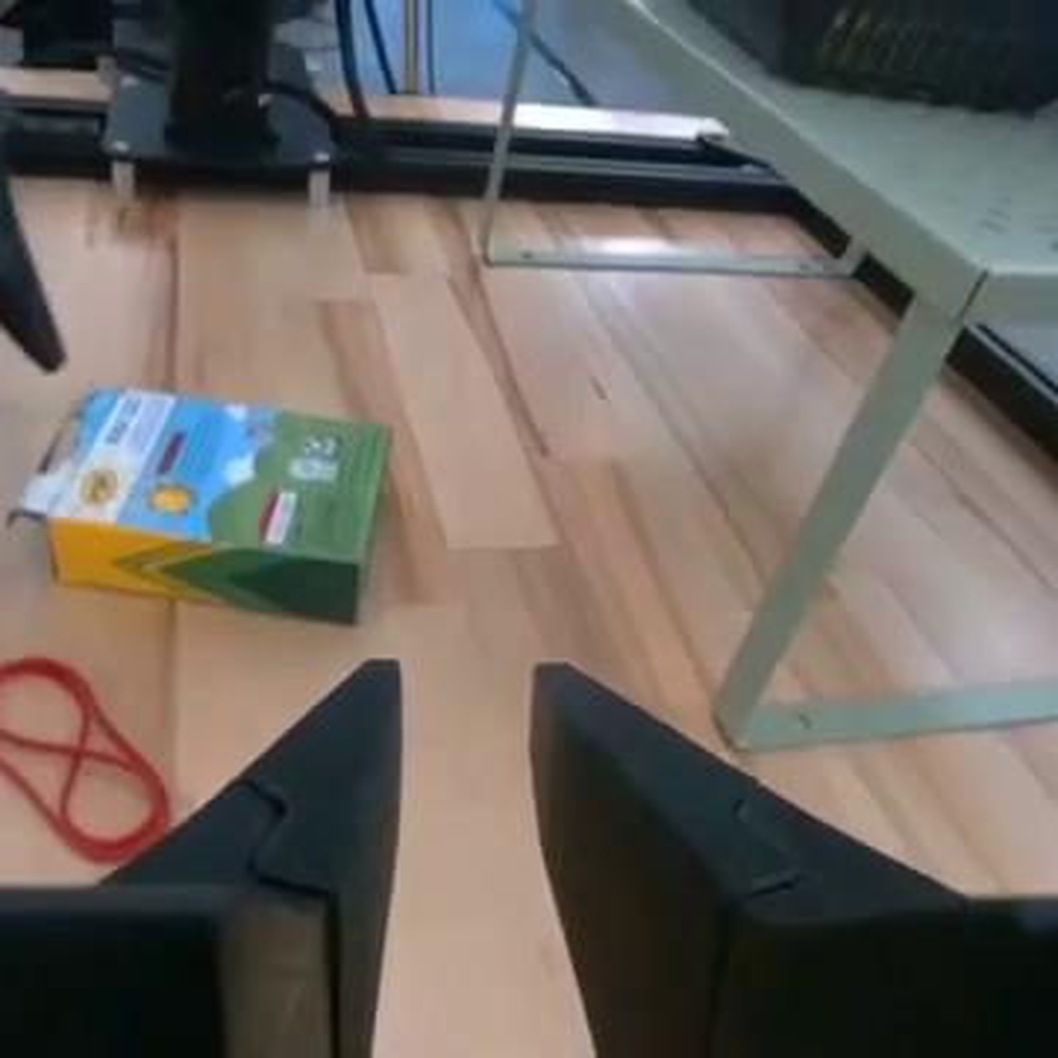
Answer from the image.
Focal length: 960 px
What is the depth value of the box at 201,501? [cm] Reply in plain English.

Depth: 29.5 centimetres.

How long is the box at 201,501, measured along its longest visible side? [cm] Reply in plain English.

Probably 10.5 centimetres.

